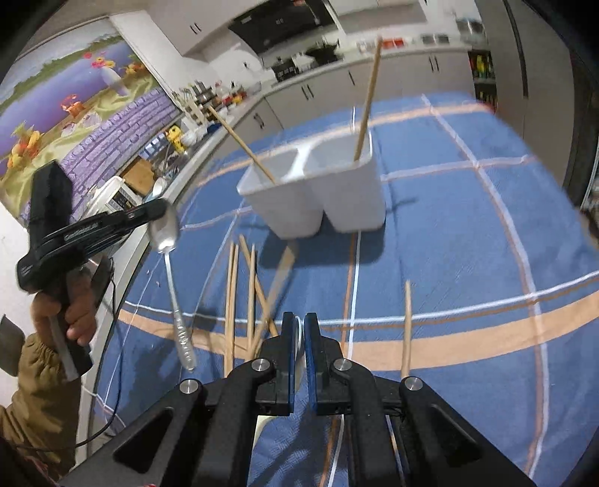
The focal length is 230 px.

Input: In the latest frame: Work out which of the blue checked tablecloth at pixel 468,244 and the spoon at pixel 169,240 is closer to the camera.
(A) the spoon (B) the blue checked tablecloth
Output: B
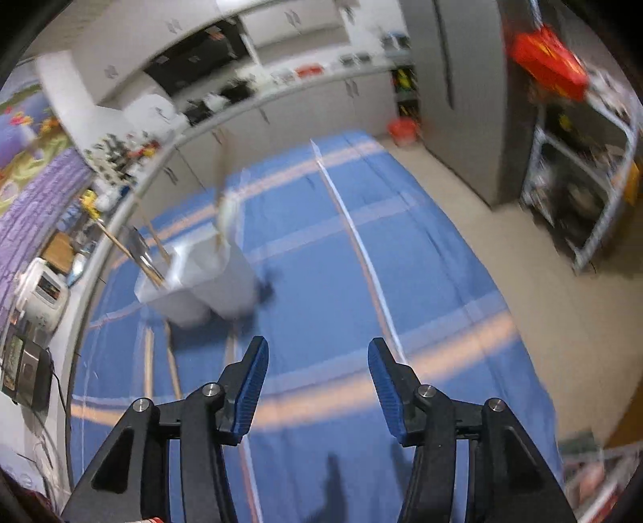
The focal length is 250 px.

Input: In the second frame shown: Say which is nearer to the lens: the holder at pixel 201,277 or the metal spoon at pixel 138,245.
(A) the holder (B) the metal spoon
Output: A
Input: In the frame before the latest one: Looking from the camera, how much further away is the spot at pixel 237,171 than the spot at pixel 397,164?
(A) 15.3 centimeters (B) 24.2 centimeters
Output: B
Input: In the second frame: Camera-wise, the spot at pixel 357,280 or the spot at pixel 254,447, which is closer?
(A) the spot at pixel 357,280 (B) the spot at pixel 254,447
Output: B
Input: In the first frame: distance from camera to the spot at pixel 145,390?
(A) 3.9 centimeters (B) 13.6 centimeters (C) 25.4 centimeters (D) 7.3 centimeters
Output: C
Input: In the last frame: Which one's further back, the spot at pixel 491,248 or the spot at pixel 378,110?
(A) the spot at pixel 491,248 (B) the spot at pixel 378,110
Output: B
